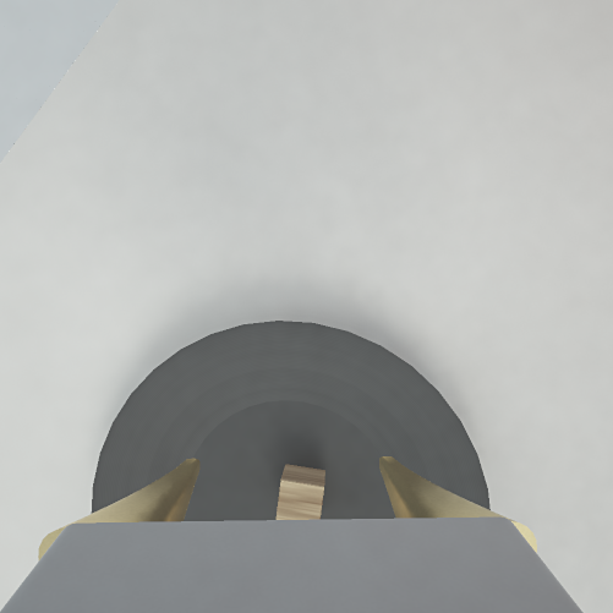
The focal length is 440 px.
In the real scene, the block at (300, 493) and the plate at (283, 419) are separated by 3.8 cm, point to point.
Judging by eye, the surface at (279, 308) is 23.0 cm from the camera.
A straight line from the surface at (66, 127) to the surface at (468, 173) would be 21.5 cm long.
The camera's distance to the surface at (275, 17) comes out to 23.0 cm.
Judging by eye, the plate at (283, 419) is 22.6 cm from the camera.
The distance of the surface at (547, 359) from the surface at (279, 308) is about 13.8 cm.
The z-distance from the camera to the block at (300, 493) is 20.5 cm.
Measured point to point, the surface at (275, 17) and the surface at (321, 81) are 4.1 cm apart.
